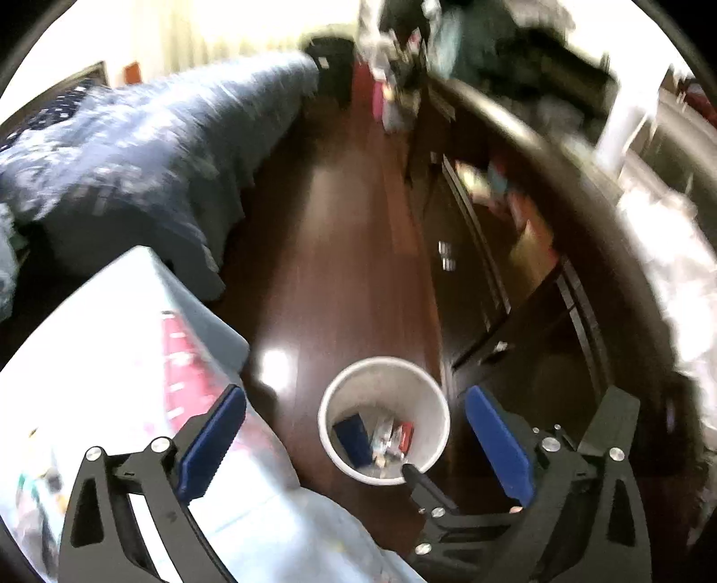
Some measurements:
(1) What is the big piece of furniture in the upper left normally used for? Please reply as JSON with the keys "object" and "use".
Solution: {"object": "bed", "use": "sleeping and resting"}
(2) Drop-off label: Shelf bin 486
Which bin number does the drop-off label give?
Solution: Bin 486
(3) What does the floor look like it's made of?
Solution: Dark, polished wood
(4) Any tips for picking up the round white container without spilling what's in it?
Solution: Keep it upright and lift gently
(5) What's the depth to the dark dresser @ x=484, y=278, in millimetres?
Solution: 544 mm.
